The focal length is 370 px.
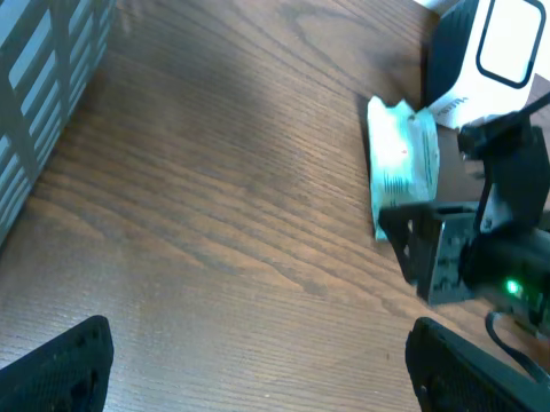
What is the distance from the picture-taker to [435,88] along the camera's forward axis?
1.257 ft

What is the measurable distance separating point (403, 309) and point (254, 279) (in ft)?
0.492

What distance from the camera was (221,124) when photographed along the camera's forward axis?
31.0cm

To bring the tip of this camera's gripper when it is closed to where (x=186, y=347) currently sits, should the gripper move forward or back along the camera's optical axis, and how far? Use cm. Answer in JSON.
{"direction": "forward", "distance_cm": 17.2}

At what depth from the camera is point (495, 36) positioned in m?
0.354

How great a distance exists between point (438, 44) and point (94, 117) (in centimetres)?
34.9

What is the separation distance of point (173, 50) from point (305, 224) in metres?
0.183

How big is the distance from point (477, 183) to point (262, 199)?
0.257 m

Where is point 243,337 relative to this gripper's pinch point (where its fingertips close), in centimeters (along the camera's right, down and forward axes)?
(-1.9, 6.7, 19.0)

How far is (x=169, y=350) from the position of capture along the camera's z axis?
262 mm

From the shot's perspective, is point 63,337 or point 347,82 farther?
point 347,82

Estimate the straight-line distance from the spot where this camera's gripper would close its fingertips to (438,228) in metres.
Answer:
0.190

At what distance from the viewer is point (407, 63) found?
1.347 ft

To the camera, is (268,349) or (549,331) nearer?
(549,331)

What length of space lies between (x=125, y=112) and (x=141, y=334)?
0.165 m

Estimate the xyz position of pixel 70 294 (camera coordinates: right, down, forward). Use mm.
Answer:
(-138, 60, 243)

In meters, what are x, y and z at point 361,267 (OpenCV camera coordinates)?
(0.078, 0.055, 0.340)

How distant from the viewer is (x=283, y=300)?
0.996 feet

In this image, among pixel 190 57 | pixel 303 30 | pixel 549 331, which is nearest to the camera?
pixel 549 331

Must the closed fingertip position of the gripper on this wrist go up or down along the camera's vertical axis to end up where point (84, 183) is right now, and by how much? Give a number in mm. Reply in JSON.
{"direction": "up", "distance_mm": 50}

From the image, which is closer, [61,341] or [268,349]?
[61,341]

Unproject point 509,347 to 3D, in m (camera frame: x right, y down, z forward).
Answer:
(0.242, 0.147, 0.394)

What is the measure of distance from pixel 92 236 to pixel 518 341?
0.430m

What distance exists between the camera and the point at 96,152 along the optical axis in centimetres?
26.5

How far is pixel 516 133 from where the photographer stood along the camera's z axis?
24.8cm

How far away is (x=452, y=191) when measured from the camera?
0.402 meters

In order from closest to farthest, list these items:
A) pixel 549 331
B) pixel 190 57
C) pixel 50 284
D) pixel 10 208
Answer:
pixel 10 208 < pixel 549 331 < pixel 50 284 < pixel 190 57
